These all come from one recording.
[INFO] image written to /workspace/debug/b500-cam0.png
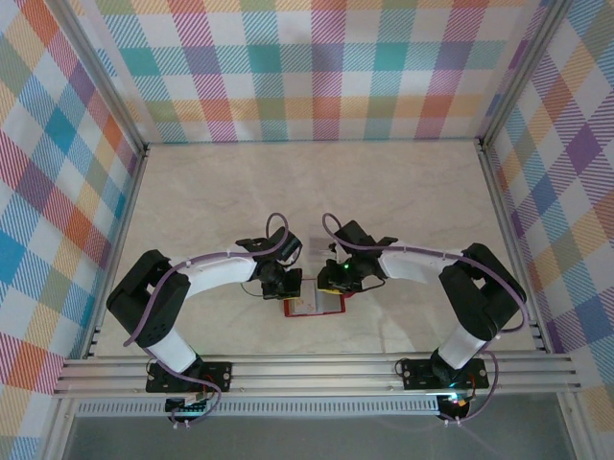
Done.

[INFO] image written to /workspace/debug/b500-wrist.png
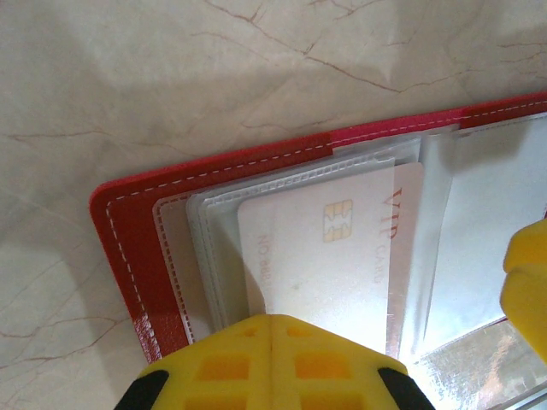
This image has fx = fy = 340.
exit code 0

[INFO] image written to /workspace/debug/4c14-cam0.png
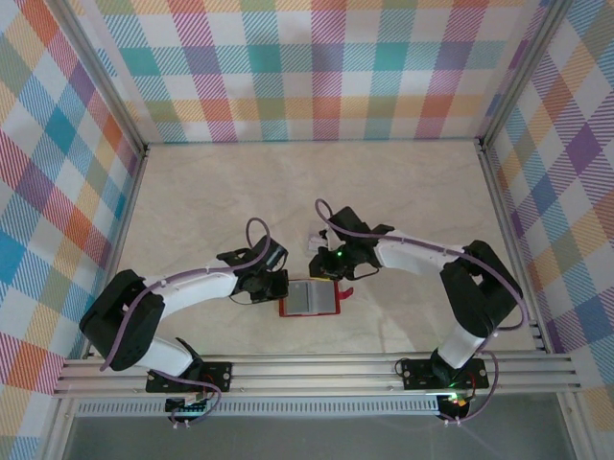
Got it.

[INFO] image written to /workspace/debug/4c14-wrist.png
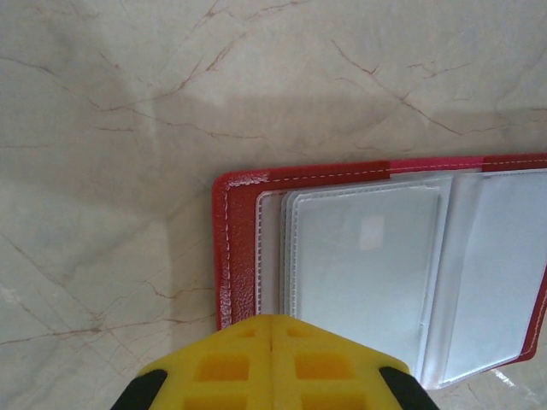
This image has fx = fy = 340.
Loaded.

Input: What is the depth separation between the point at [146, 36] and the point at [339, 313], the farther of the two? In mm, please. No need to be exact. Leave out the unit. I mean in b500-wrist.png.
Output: 39
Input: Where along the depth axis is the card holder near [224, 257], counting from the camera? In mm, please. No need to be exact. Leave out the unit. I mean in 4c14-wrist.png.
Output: 95
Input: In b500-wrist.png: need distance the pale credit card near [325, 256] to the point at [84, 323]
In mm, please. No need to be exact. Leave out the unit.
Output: 65
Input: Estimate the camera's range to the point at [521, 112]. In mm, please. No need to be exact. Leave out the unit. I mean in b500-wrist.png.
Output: 106
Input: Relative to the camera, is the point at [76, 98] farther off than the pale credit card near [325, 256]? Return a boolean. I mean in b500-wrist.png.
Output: false
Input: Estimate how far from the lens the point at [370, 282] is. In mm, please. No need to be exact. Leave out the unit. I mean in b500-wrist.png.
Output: 103
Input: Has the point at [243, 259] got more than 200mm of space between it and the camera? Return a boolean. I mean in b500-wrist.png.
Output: false
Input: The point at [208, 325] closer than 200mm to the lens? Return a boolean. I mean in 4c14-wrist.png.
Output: true
